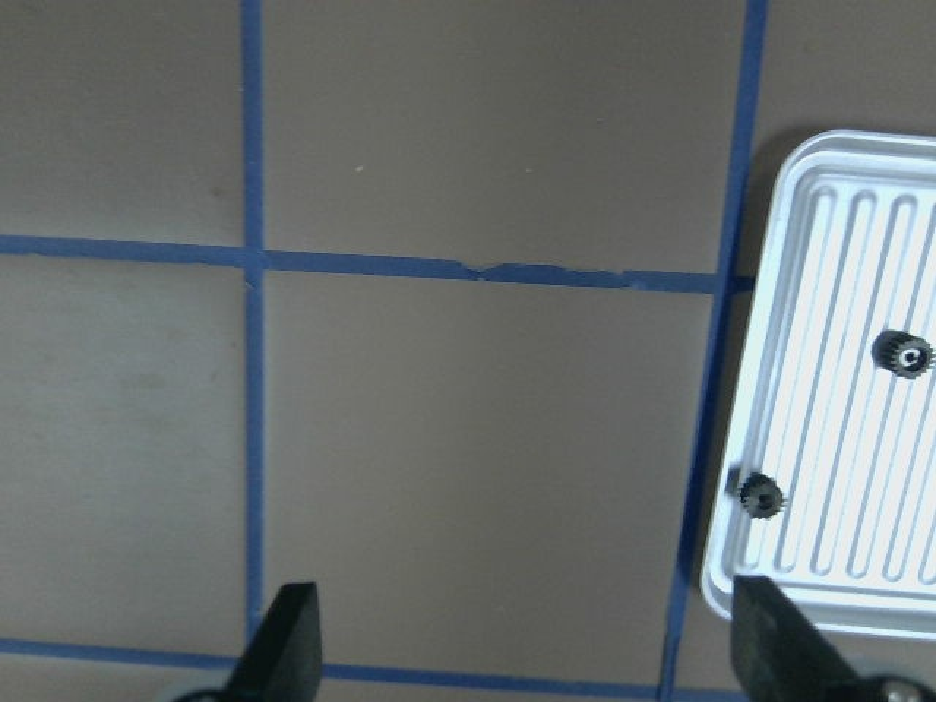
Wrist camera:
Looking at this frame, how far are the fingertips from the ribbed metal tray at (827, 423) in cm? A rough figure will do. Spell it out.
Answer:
twenty-seven centimetres
